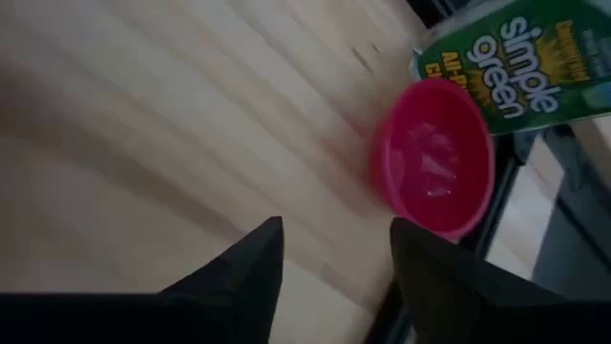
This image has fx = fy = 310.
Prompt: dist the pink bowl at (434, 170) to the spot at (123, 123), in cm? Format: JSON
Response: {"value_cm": 22.1}

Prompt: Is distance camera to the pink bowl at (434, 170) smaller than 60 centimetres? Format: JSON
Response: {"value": true}

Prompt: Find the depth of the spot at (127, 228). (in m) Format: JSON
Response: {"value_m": 0.175}

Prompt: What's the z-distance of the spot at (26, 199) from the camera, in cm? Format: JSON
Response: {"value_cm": 15.5}

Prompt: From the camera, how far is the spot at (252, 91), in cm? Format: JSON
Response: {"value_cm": 21.1}

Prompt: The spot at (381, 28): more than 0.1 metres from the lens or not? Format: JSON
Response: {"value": true}

